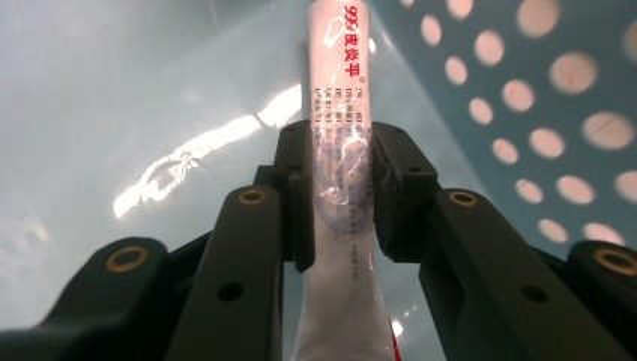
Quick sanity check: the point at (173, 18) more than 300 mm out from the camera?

nope

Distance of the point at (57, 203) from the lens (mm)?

The point at (57, 203) has a depth from the camera of 108 mm.

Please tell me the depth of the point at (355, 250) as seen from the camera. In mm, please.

Along the camera's viewing axis, the point at (355, 250) is 91 mm out.

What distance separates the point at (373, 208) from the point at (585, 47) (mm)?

In the real scene, the point at (373, 208) and the point at (585, 47) are separated by 58 mm, point to point.

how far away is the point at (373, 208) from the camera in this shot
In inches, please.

From where the picture was taken, the point at (373, 208) is about 3.6 in away.

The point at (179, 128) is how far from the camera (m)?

The point at (179, 128) appears at a camera distance of 0.113 m.

